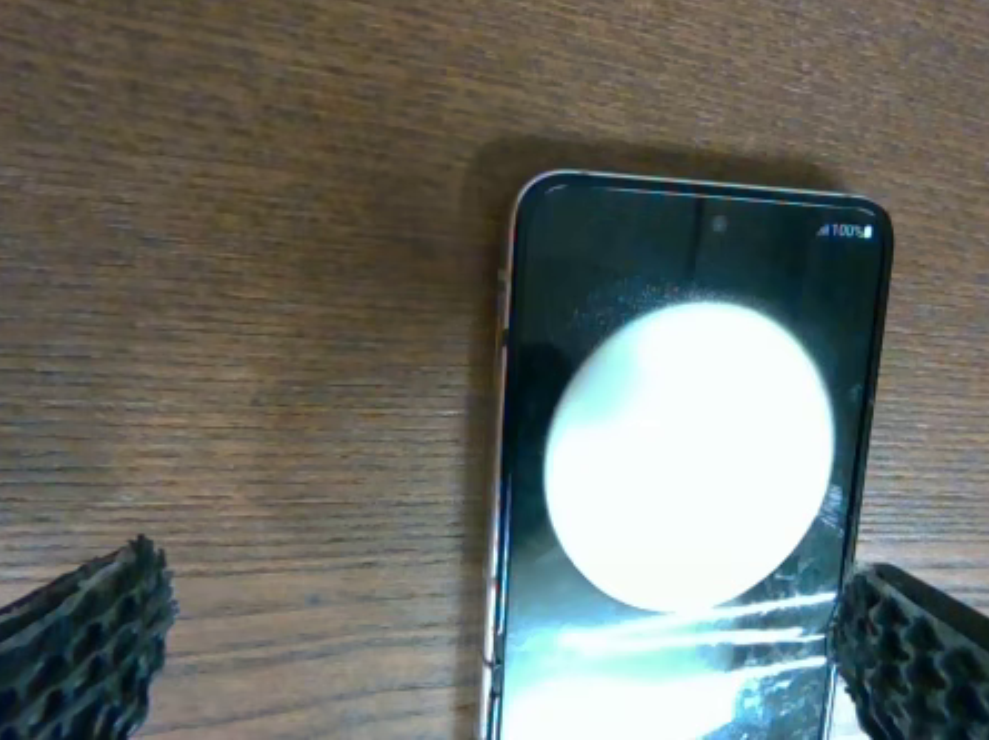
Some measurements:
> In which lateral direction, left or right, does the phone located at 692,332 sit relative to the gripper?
right
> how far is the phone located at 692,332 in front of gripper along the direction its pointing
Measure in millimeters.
about 41 mm
